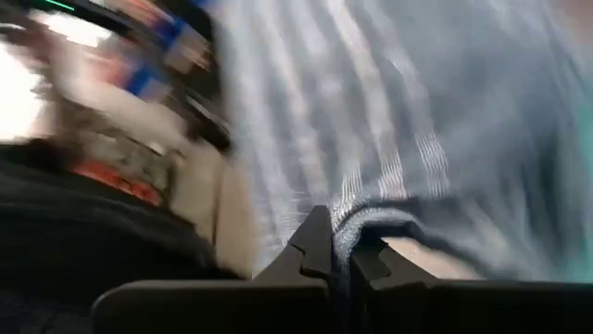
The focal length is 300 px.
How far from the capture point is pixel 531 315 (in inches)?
1.38

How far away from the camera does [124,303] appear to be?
3.5 cm

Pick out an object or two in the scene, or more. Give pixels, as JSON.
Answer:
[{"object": "striped cloth", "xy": [345, 223]}]

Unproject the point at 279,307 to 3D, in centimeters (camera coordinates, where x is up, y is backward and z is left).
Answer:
(-1.6, -3.5, 0.2)

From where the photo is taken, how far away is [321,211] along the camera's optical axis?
9.9 centimetres

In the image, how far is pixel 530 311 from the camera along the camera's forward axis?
3.5 cm

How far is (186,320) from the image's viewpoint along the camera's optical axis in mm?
36

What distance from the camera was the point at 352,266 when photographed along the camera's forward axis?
0.073m

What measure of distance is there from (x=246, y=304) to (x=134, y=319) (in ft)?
0.046

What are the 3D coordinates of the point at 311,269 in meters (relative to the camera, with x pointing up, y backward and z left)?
(-0.021, -0.062, -0.003)

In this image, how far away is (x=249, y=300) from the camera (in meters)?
0.035

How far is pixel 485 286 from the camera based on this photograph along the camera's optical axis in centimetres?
3.5
